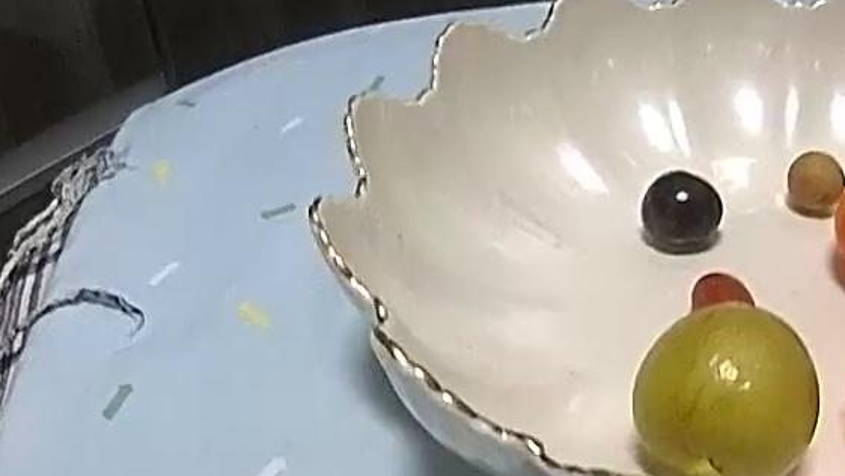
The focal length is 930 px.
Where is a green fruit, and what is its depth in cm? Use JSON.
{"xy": [723, 399], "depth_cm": 21.3}
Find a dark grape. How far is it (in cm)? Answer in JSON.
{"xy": [683, 211], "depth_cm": 30.9}
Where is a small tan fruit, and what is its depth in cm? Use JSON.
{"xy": [812, 183], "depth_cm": 32.0}
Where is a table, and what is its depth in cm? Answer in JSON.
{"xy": [234, 431], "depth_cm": 27.5}
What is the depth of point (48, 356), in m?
0.30
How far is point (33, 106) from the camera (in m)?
0.53
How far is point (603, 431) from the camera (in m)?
0.26
